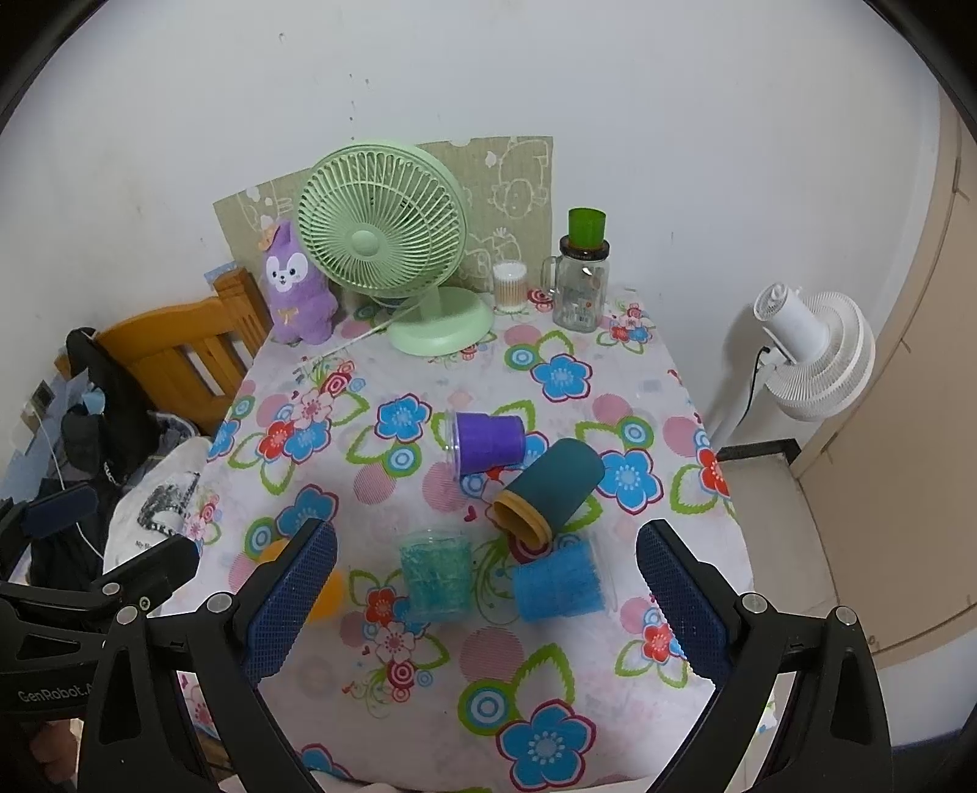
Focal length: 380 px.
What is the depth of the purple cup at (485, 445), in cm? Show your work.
Real size ~ 5.9 cm
Opposite edges: (485, 414), (485, 471)
Size in pixels = 471 - 414 = 57 px
Distance from the camera = focal length * real size / size in pixels = 380 * 5.9 / 57 = 39.3 cm
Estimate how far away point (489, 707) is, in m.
0.26
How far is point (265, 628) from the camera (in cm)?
6.6
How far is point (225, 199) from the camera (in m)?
0.47
